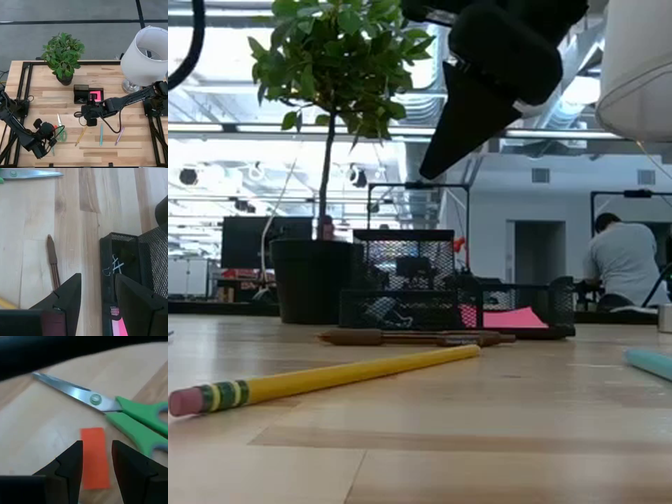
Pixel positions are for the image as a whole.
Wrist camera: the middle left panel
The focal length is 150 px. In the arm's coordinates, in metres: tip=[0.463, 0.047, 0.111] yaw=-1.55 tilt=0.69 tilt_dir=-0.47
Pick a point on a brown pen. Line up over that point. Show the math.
Brown pen: at (52, 261)
Where the gripper would land: (61, 284)
Offset right in the image ≈ -0.015 m
Offset up in the image ≈ 0.031 m
Image right, in the arm's axes = (cos(yaw), sin(yaw)) = (cos(-1.55), sin(-1.55)) = (0.021, -1.000)
Image up, in the arm's axes = (-sin(yaw), cos(yaw)) = (1.000, 0.021)
Move = offset right * image right + offset up * image up = -0.015 * (0.021, -1.000) + 0.031 * (1.000, 0.021) = (0.031, 0.016) m
New position = tip + move = (0.463, 0.047) + (0.031, 0.016) = (0.494, 0.063) m
Distance to move = sqrt(0.031^2 + 0.016^2) = 0.035 m
Already lined up (within 0.02 m)? 0.035 >= 0.02, so no
